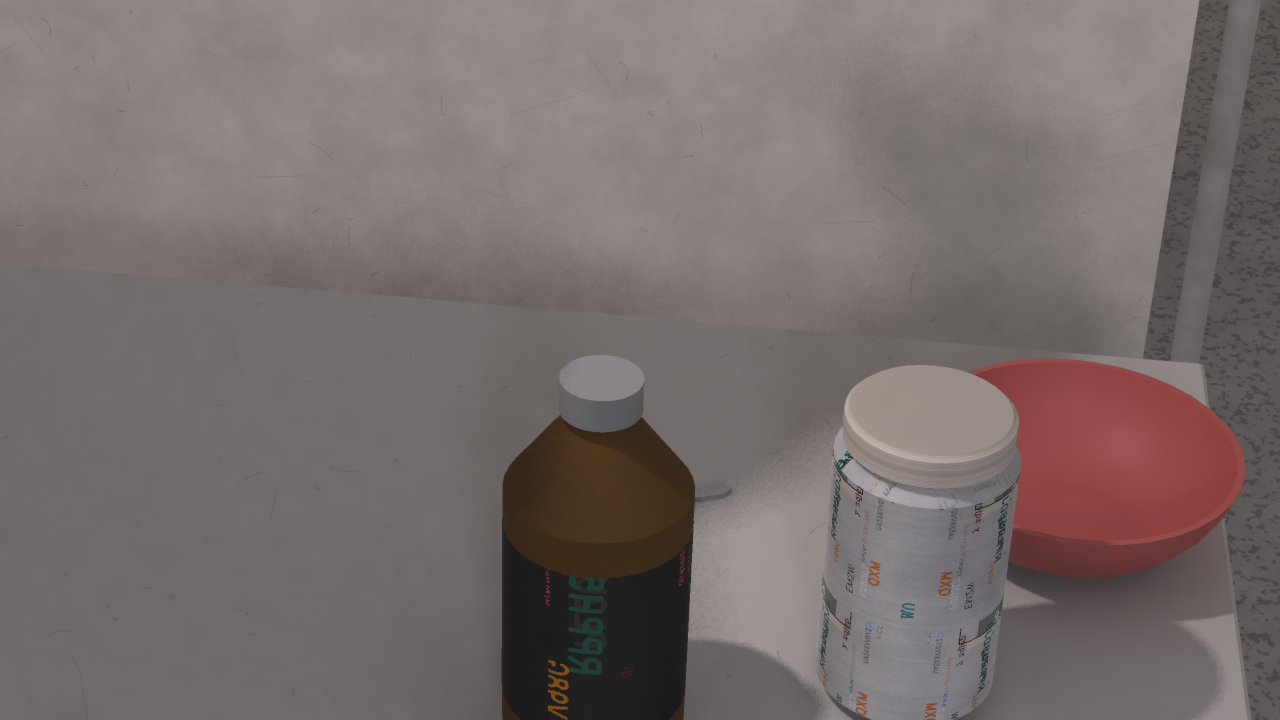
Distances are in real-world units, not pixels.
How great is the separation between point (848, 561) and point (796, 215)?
0.599 m

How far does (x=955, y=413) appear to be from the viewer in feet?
3.118

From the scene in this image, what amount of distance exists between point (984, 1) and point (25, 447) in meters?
0.608

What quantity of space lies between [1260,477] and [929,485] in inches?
62.59

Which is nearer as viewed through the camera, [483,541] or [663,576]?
[663,576]

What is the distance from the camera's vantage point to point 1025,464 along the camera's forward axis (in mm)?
1137

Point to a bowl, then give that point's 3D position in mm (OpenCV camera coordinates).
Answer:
(1112, 467), at (206, 47, 1135)

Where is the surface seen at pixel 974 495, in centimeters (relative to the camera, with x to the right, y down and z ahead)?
(12.0, 4.9, 93.8)

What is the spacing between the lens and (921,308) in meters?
1.565

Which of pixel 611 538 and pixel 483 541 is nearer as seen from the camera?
pixel 611 538

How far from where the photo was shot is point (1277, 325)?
8.792 ft

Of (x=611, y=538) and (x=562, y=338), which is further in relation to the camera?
(x=562, y=338)

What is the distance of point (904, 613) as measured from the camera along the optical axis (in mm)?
960

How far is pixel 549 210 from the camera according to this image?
155.8cm

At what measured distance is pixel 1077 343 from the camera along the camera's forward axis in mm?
1566

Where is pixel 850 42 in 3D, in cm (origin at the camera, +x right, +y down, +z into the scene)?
(11.9, -18.0, 147.8)

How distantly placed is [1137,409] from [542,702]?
327mm

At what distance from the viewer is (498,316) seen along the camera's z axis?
4.070ft

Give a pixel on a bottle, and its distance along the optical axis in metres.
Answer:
[596, 559], 0.916 metres
